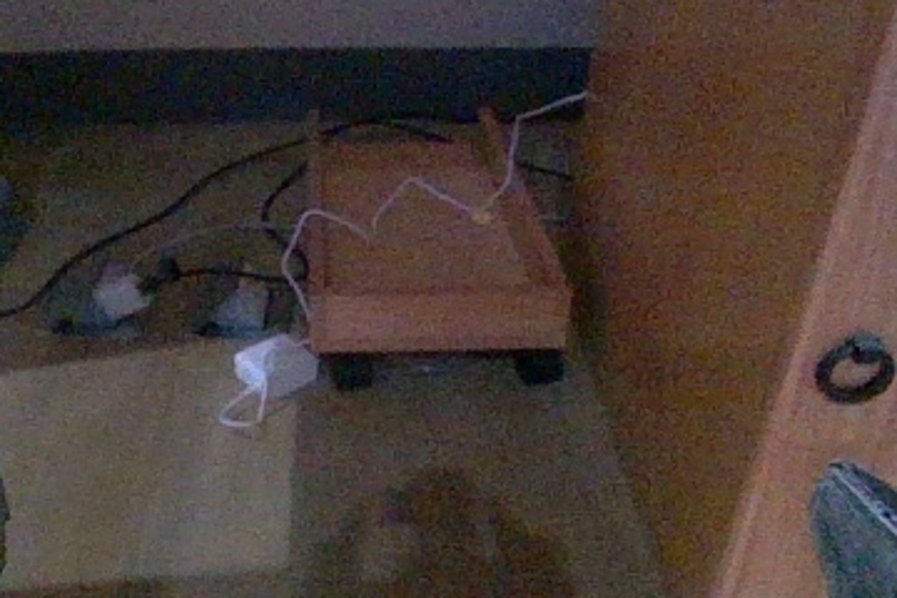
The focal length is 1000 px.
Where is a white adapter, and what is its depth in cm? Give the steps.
Position in the image: (277, 365)
Endpoints: (243, 383), (308, 351)
Apparent size = sqrt((308 - 243)^2 + (383 - 351)^2) = 72 px
Physical size ≈ 7.2 cm
Depth = focal length * physical size / apparent size = 1000 * 7.2 / 72 = 100.0 cm
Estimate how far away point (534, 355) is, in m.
1.005
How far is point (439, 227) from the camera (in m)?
1.168
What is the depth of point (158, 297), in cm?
112.2
